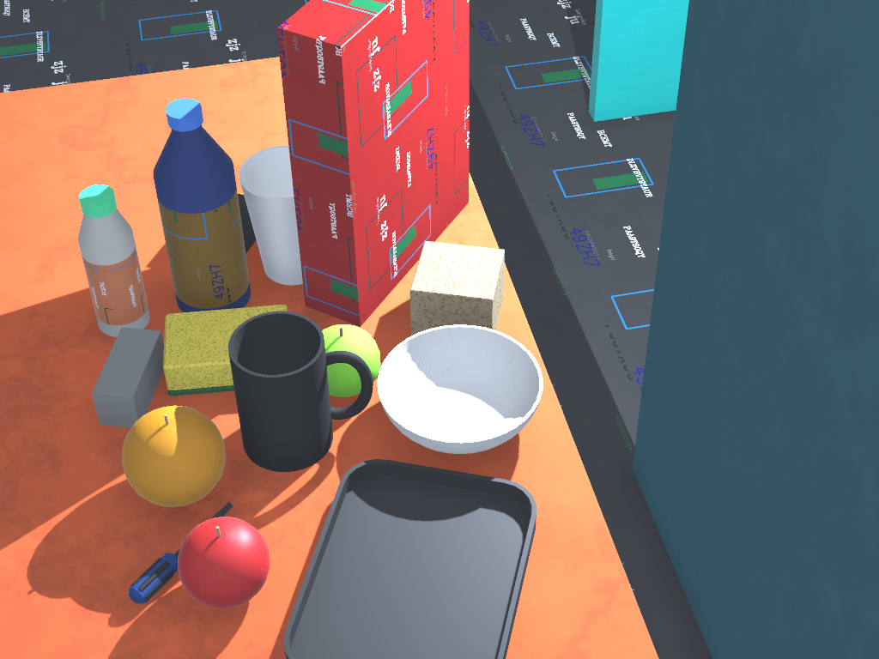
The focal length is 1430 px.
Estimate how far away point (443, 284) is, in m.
1.270
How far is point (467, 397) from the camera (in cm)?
124.4
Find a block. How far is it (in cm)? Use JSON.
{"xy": [129, 377], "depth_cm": 121.8}
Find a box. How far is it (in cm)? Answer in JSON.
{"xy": [457, 287], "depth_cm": 126.7}
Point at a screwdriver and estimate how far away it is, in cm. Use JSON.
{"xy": [160, 572], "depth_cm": 109.6}
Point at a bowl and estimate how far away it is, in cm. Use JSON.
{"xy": [460, 388], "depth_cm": 125.3}
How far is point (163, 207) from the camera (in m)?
1.249
